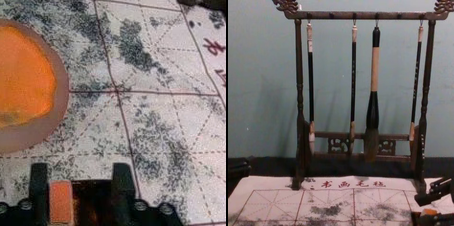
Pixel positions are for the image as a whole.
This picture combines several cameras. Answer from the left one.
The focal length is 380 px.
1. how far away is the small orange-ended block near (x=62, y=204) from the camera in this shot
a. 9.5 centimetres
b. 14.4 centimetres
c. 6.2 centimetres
b
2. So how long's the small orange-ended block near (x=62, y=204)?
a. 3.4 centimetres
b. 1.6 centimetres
b
